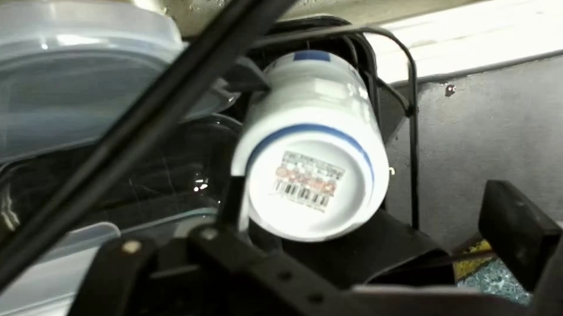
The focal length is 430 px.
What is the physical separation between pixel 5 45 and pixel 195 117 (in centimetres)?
14.4

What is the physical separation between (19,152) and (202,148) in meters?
0.112

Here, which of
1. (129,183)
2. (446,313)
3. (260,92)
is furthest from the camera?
(129,183)

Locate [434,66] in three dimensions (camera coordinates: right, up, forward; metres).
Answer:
(0.109, 0.065, 0.305)

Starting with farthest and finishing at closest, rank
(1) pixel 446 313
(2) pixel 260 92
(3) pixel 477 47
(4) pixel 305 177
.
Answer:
(3) pixel 477 47 > (2) pixel 260 92 > (4) pixel 305 177 > (1) pixel 446 313

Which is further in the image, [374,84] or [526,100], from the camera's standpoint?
[526,100]

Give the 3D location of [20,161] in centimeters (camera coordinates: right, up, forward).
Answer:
(-18.2, -0.3, 30.6)

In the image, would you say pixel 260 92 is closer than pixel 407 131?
Yes

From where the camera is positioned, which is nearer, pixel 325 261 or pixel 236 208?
pixel 236 208

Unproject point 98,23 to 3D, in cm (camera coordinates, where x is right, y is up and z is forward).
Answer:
(-5.5, 4.0, 13.0)

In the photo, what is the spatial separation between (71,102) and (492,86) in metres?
0.276

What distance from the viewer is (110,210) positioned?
25.1cm

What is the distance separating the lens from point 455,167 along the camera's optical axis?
0.344 metres

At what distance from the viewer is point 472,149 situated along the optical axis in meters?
0.337

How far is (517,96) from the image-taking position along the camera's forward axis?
0.315 metres

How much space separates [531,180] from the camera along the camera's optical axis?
1.134 feet

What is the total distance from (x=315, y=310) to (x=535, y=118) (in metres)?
0.308

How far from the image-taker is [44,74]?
149 millimetres

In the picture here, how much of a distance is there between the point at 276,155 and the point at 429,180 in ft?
0.681

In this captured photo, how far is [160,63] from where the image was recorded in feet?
0.508

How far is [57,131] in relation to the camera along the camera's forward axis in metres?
0.235

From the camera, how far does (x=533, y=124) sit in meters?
0.324

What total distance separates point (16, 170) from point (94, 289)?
0.259 metres
